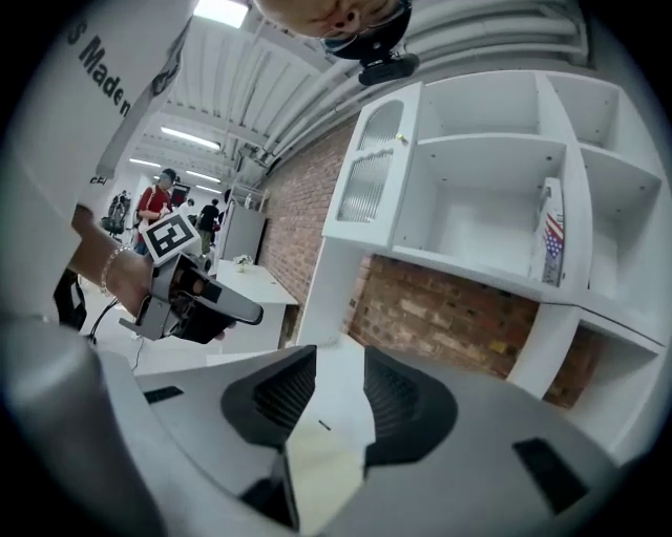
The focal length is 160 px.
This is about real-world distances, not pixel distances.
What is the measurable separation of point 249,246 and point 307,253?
4.925 ft

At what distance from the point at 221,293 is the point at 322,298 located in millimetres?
516

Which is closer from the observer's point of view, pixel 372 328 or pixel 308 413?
pixel 308 413

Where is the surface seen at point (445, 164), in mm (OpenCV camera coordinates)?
(307, -307, 366)

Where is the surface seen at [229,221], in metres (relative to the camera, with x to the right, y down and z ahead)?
(-1.573, -0.663, 1.927)

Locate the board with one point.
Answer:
[321,462]

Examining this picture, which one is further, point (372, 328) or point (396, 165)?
point (372, 328)

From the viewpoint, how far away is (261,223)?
7.338ft

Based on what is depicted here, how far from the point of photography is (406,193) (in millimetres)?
368

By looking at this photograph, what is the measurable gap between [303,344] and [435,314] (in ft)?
1.81

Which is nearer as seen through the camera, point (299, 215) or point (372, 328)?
point (372, 328)

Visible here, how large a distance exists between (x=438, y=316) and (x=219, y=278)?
1.62 meters

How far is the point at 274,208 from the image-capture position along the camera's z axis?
2141 mm

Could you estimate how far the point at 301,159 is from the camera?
5.754ft

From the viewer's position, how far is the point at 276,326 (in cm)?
120.4

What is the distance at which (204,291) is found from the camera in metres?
0.14

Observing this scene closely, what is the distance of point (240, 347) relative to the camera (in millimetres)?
1062

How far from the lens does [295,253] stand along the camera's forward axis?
4.632 ft
